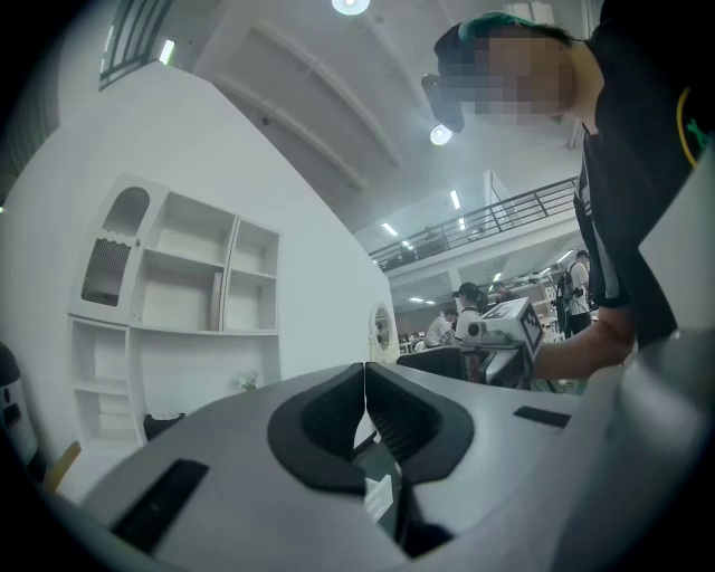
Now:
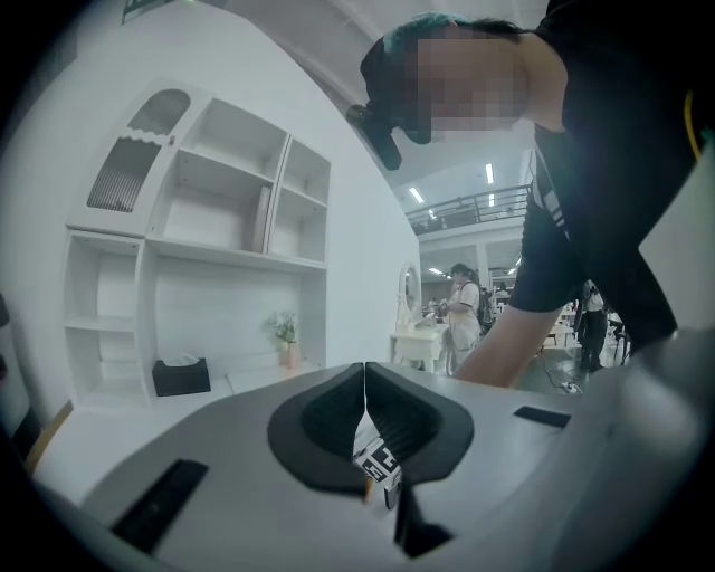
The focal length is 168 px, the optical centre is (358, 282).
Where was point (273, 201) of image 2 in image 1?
[224, 284]
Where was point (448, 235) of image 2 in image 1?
[420, 266]
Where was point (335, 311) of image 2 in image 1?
[299, 365]
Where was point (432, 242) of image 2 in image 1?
[404, 276]
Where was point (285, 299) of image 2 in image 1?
[248, 362]
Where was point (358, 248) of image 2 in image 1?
[319, 301]
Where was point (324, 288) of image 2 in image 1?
[277, 351]
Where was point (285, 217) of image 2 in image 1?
[242, 287]
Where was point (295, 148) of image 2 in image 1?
[244, 228]
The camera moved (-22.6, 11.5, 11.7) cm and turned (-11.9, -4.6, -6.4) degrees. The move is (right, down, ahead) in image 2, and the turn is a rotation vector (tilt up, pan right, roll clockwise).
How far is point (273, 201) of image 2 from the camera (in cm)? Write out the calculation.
In image 1: (224, 284)
Lens distortion: too large to triangulate
Depth by eye ≈ 57.5 cm
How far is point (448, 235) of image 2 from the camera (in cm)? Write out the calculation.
In image 1: (420, 266)
Lens distortion: too large to triangulate
Depth by eye ≈ 379.0 cm
